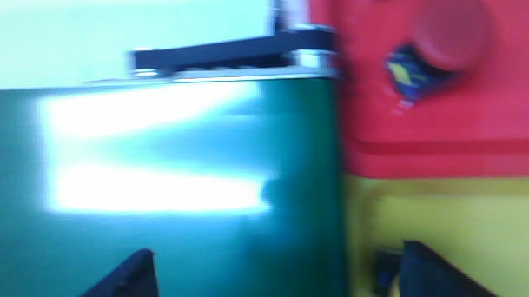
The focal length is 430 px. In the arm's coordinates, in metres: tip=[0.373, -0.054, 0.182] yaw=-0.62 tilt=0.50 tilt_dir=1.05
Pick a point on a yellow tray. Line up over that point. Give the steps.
Yellow tray: at (469, 215)
Going straight down, the gripper lands at: (295, 254)
Gap right in the picture ≈ 0.109 m
Gap up in the picture ≈ 0.018 m
Picture right, in the arm's axes = (cos(yaw), sin(yaw)) = (cos(-0.62), sin(-0.62)) = (0.814, -0.581)
Picture up, in the arm's axes = (-sin(yaw), cos(yaw)) = (0.581, 0.814)
Move = gap right × picture right + gap up × picture up = 0.109 × (0.814, -0.581) + 0.018 × (0.581, 0.814) = (0.099, -0.049) m
New position = tip + move = (0.373, -0.054) + (0.099, -0.049) = (0.472, -0.103) m
Distance to move = √(0.099² + (-0.049)²) = 0.110 m
Lined up before moving (within 0.02 m)? 0.110 ≥ 0.02, so no
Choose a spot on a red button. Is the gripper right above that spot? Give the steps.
Red button: at (439, 41)
Going straight down, the gripper lands at: (295, 254)
Gap right in the picture ≈ 0.072 m
Gap up in the picture ≈ 0.099 m
Picture right, in the arm's axes = (cos(yaw), sin(yaw)) = (cos(-0.62), sin(-0.62)) = (0.814, -0.581)
Picture up, in the arm's axes = (-sin(yaw), cos(yaw)) = (0.581, 0.814)
Move = gap right × picture right + gap up × picture up = 0.072 × (0.814, -0.581) + 0.099 × (0.581, 0.814) = (0.116, 0.039) m
New position = tip + move = (0.373, -0.054) + (0.116, 0.039) = (0.489, -0.015) m
Distance to move = √(0.116² + 0.039²) = 0.122 m
Lined up (within 0.02 m)? 0.122 ≥ 0.02, so no
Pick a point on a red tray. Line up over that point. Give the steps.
Red tray: at (486, 129)
Going straight down, the gripper lands at: (295, 254)
Gap right in the picture ≈ 0.123 m
Gap up in the picture ≈ 0.072 m
Picture right, in the arm's axes = (cos(yaw), sin(yaw)) = (cos(-0.62), sin(-0.62)) = (0.814, -0.581)
Picture up, in the arm's axes = (-sin(yaw), cos(yaw)) = (0.581, 0.814)
Move = gap right × picture right + gap up × picture up = 0.123 × (0.814, -0.581) + 0.072 × (0.581, 0.814) = (0.142, -0.013) m
New position = tip + move = (0.373, -0.054) + (0.142, -0.013) = (0.515, -0.067) m
Distance to move = √(0.142² + (-0.013)²) = 0.143 m
Lined up before moving (within 0.02 m)? 0.143 ≥ 0.02, so no
